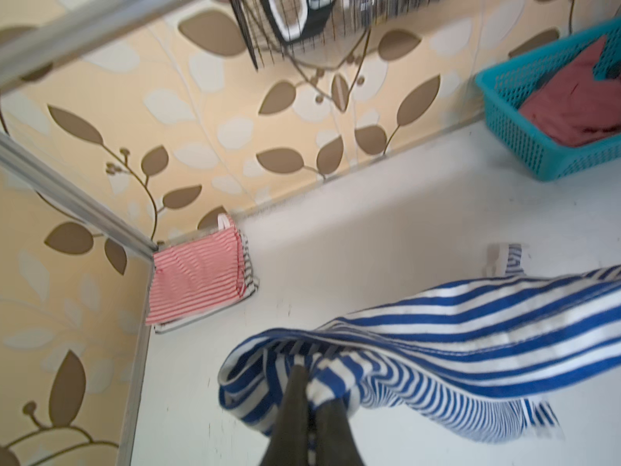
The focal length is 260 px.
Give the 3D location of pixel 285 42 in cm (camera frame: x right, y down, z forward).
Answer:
(-3.0, -21.3, 31.1)

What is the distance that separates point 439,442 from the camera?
0.343 meters

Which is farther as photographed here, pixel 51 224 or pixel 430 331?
pixel 51 224

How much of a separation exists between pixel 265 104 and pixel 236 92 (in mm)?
57

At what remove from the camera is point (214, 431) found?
0.433 meters

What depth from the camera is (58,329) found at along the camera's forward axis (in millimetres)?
473

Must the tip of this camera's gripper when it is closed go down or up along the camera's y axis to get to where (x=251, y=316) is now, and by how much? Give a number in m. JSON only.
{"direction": "down", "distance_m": 0.104}

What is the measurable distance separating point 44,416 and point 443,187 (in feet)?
2.630

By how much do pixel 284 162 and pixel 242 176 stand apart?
0.105m

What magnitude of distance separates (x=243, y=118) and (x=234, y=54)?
0.107 meters

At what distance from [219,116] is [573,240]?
2.143ft

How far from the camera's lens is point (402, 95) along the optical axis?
1.845 feet

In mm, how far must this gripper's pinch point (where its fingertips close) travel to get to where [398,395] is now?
48

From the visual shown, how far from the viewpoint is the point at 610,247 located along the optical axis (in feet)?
1.312

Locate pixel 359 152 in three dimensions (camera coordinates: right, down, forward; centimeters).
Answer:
(12.2, -18.8, 64.7)

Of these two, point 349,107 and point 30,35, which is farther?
point 349,107

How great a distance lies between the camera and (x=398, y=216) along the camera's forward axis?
1.770ft

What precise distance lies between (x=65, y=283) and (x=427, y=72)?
82.5 cm

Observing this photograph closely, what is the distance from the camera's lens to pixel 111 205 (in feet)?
2.002

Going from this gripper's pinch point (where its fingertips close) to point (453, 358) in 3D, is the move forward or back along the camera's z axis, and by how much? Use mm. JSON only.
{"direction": "forward", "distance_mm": 26}

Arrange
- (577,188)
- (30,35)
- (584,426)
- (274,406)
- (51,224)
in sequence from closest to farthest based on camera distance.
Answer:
(274,406) < (584,426) < (30,35) < (577,188) < (51,224)

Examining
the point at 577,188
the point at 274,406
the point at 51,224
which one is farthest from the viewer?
the point at 51,224

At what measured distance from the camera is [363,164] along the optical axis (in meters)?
0.666

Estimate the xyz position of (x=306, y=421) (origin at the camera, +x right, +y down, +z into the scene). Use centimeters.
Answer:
(-0.1, 4.6, 6.8)

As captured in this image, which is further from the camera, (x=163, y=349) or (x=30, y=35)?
(x=163, y=349)

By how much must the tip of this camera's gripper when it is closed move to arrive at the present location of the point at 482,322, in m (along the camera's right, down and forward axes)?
(0.084, -0.010, 0.032)

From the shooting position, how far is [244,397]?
11.9 cm
